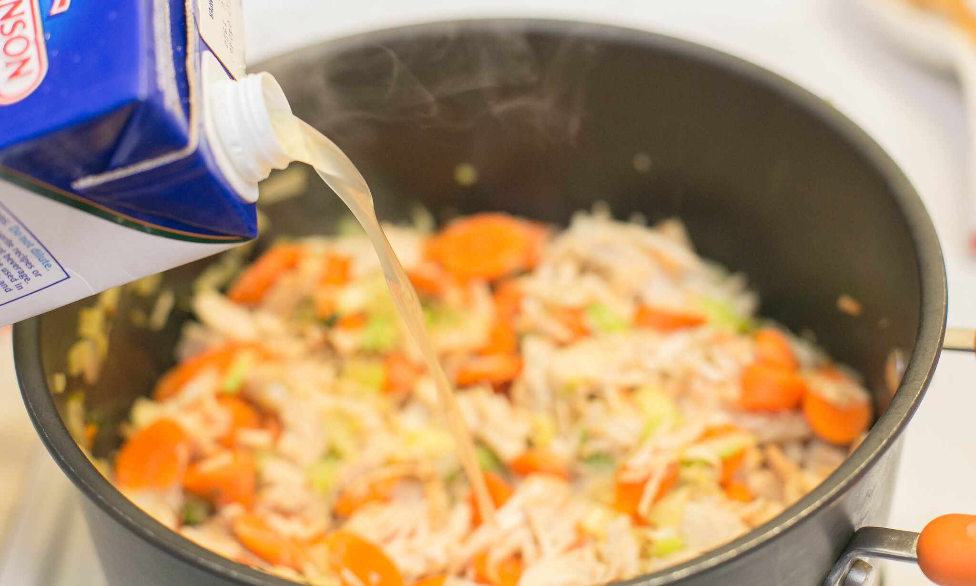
Prompt: Which one is less deep in the scene, the spot at (95, 184) or the sliced carrot @ (485, 246)?
Response: the spot at (95, 184)

Prompt: Say the depth of the spot at (168, 371). Roughly is fine.
Response: 348 mm

Prompt: In terms of distance to the camera, which is greater: the spot at (279, 211) or the spot at (835, 17)?
Response: the spot at (835, 17)

